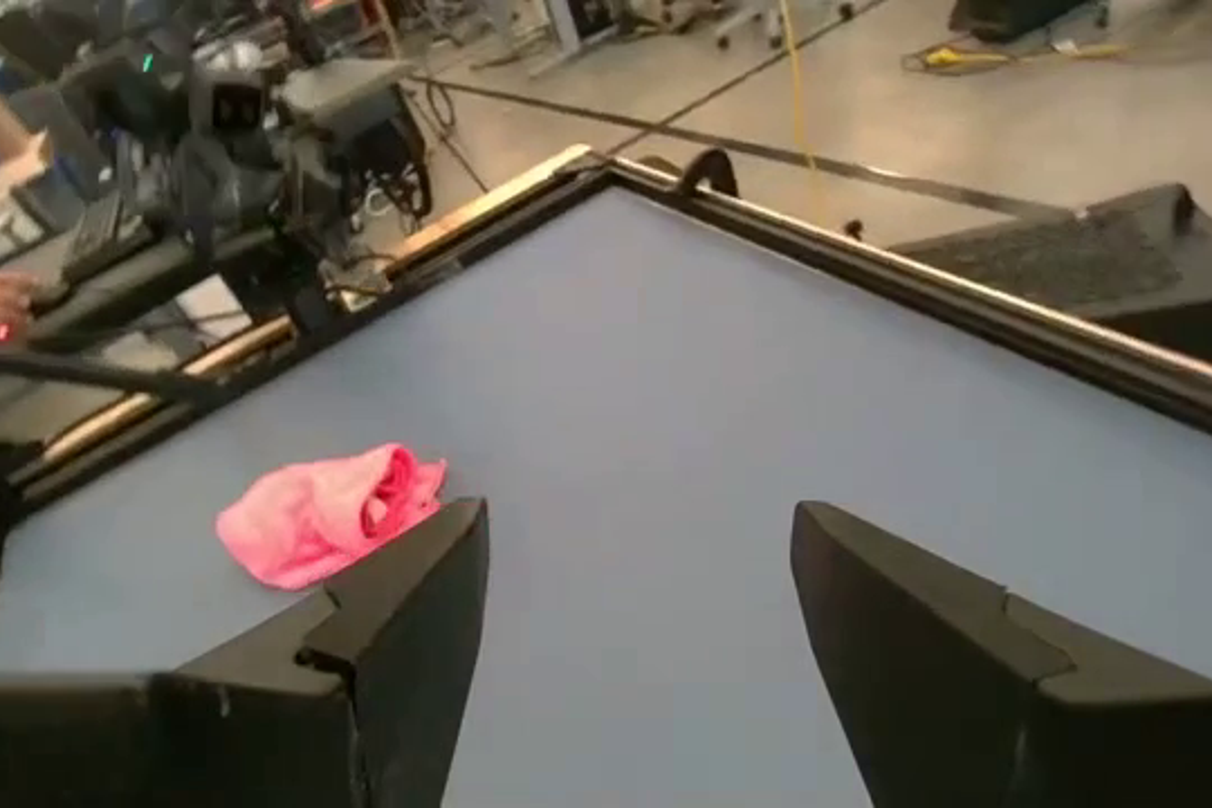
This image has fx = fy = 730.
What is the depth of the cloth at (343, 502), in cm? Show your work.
True size ≈ 15.0 cm
Edges: (234, 557), (423, 462)
Size in pixels = √((423 − 234)² + (557 − 462)²) = 212 px
Distance = focal length × true size ÷ size in pixels = 730 × 15.0 ÷ 212 = 51.7 cm
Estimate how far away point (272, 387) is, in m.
0.752
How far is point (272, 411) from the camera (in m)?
0.713
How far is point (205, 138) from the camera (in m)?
0.597
